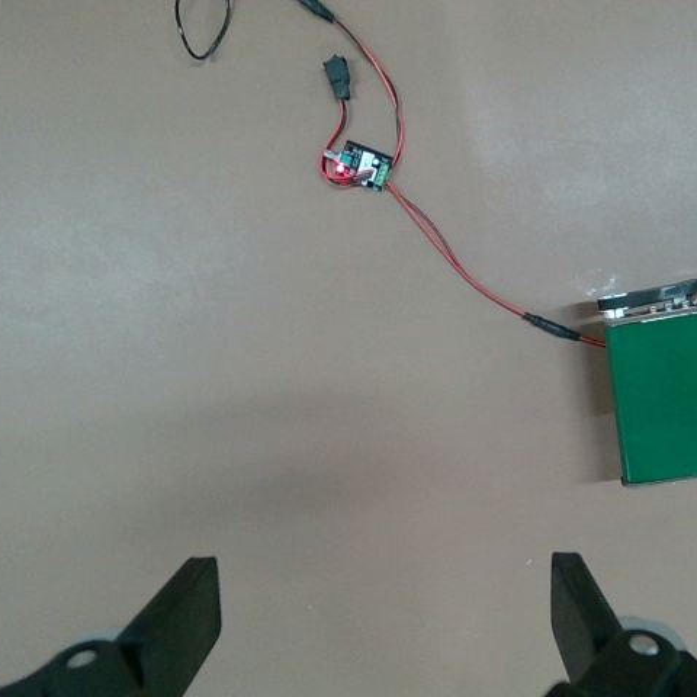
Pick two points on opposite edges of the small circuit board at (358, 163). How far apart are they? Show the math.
Actual size ≈ 5.1 cm
Endpoints: (339, 156), (387, 175)
Size in the image = √((387 − 339)² + (175 − 156)²) = 52 px
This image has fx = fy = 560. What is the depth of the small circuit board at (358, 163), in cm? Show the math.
Depth = focal length × actual size ÷ size in the image = 560 × 5.1 ÷ 52 = 54.9 cm
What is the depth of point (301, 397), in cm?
59.3
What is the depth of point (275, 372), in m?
0.591
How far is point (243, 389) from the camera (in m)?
0.595
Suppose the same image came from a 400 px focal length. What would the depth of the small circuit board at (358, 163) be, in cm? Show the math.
Depth = focal length × actual size ÷ size in the image = 400 × 5.1 ÷ 52 = 39.2 cm
